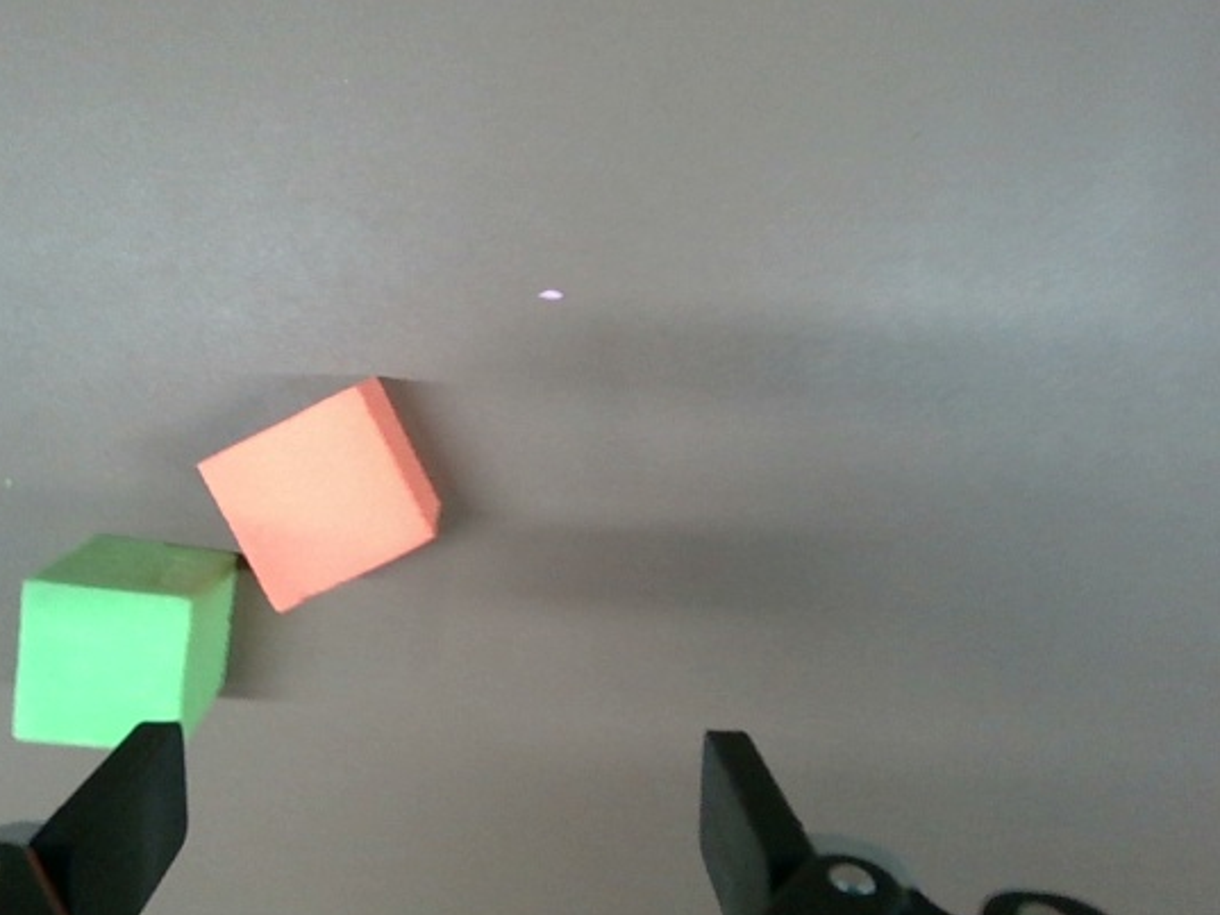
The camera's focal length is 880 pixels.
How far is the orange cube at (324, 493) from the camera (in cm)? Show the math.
True size ≈ 6.0 cm
Edges: (287, 419), (364, 573)
Size in pixels = √((364 − 287)² + (573 − 419)²) = 172 px
Depth = focal length × true size ÷ size in pixels = 880 × 6.0 ÷ 172 = 30.7 cm
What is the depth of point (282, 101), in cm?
34.1
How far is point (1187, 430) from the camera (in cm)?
36.3
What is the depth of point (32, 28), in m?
0.336
